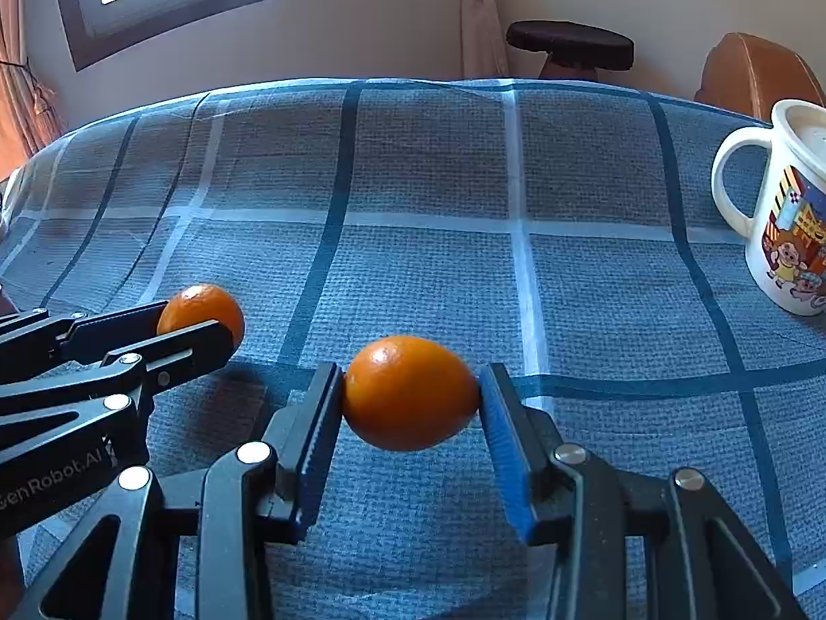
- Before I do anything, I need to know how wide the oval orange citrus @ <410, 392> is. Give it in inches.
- 1.5 inches.
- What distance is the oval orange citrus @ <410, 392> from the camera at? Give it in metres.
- 0.105 metres.
